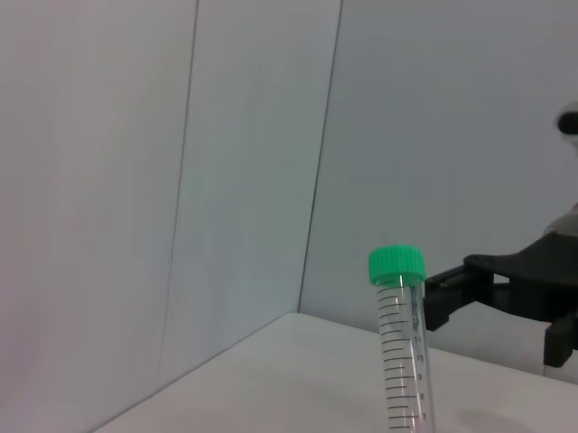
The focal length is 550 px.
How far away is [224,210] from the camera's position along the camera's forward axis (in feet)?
2.100

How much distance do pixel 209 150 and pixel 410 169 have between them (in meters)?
0.370

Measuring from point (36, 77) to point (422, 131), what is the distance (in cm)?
58.6

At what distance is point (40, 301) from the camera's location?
41.7 centimetres

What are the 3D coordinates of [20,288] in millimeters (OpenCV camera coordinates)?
(-187, 50, 397)

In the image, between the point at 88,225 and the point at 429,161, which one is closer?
the point at 88,225

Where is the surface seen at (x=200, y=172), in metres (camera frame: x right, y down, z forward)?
(-0.086, -0.049, 0.580)

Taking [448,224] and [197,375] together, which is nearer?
[197,375]

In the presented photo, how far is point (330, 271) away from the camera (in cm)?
90.6

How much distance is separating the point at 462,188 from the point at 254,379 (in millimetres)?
409

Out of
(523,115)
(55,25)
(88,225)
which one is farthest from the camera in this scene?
(523,115)

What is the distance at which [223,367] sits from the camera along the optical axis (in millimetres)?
679

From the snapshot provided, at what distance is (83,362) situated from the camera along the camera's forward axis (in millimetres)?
475

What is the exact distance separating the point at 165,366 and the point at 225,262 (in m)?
0.141

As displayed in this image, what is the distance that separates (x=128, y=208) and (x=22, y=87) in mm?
149

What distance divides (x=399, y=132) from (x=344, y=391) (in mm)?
394

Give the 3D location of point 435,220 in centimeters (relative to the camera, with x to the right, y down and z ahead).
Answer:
(23.0, 0.2, 83.1)

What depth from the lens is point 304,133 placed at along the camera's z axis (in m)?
0.811

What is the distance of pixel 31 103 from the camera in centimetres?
37.2

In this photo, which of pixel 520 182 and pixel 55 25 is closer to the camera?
pixel 55 25

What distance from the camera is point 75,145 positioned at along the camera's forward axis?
0.416 metres

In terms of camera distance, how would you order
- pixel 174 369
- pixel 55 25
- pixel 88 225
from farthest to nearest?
pixel 174 369 → pixel 88 225 → pixel 55 25

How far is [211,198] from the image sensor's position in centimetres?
61.0
